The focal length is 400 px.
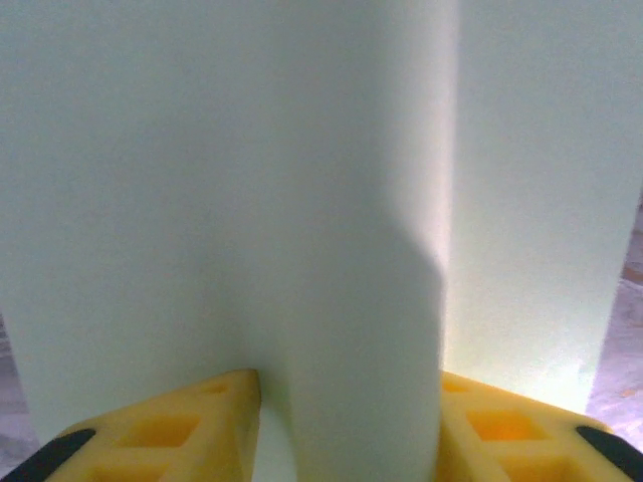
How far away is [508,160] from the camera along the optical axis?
8.5 centimetres

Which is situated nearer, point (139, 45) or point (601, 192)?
point (139, 45)

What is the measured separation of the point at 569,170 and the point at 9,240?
0.388 feet

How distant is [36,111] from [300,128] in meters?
0.05

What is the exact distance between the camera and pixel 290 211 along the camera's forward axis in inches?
3.09

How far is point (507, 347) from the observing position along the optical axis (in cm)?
10.0

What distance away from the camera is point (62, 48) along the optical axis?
0.07m

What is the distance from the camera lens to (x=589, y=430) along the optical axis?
0.06 metres

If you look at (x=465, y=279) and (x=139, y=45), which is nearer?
(x=139, y=45)

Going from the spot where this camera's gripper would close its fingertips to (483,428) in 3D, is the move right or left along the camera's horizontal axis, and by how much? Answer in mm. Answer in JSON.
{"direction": "right", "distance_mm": 27}

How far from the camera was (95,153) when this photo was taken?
0.242ft

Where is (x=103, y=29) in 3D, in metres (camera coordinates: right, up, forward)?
(-0.039, 0.037, 0.068)

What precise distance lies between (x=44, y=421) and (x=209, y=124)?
0.08 m

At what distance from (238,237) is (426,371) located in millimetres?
46

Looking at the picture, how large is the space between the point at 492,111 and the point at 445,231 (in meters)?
0.03

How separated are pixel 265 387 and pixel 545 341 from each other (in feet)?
0.24

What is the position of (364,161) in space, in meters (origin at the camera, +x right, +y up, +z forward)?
(0.007, 0.015, 0.073)

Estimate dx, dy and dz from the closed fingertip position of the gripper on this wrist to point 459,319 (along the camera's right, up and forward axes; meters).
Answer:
(0.031, 0.016, 0.003)

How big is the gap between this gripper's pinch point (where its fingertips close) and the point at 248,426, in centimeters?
2.1

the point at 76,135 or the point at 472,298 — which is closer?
the point at 76,135

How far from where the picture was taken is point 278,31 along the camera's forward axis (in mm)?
71

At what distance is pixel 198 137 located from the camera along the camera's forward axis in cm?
7.5

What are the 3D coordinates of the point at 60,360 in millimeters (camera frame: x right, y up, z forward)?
(-58, -26, 86)

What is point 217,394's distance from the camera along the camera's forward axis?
0.08 metres
